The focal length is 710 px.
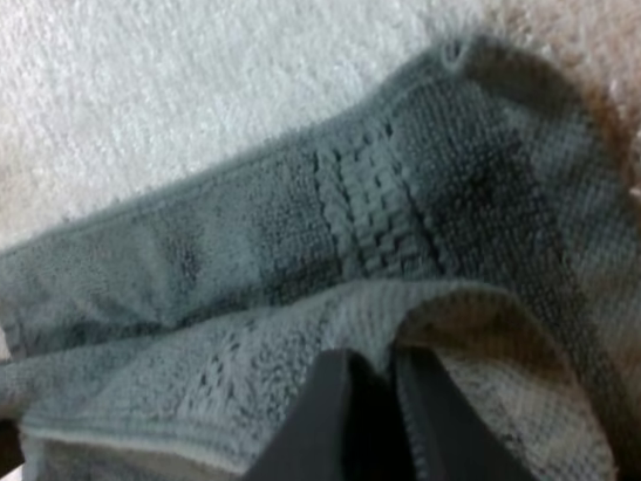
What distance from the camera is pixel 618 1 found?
0.143 meters

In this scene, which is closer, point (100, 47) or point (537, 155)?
point (537, 155)

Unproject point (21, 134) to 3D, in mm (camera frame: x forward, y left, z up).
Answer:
(292, 120, 43)

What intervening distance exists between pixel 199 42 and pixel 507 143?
0.126 metres

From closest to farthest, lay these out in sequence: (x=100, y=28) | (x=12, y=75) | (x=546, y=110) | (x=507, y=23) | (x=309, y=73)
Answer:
(x=546, y=110)
(x=507, y=23)
(x=309, y=73)
(x=100, y=28)
(x=12, y=75)

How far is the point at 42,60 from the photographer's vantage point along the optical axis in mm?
268

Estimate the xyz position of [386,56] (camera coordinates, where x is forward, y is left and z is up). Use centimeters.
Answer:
(18.0, -1.7, 4.7)

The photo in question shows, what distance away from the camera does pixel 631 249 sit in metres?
0.115

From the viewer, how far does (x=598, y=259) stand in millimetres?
117

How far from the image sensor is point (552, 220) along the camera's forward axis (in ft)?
0.391

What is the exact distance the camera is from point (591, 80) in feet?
0.462

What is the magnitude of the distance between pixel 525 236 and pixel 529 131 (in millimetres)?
18

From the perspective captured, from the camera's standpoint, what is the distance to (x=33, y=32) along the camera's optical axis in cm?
26.7

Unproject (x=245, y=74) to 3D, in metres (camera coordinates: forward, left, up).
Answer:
(0.210, 0.022, 0.049)

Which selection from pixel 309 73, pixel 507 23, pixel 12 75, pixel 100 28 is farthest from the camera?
pixel 12 75

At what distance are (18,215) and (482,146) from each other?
248mm

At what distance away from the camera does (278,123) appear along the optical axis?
20.8 cm

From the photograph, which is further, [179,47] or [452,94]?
[179,47]

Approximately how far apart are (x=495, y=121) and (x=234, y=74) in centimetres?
11.1

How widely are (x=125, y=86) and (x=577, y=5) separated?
153mm

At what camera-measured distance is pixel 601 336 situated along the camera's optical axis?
0.390 feet

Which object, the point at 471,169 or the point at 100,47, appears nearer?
the point at 471,169

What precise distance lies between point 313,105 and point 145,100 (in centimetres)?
7.1
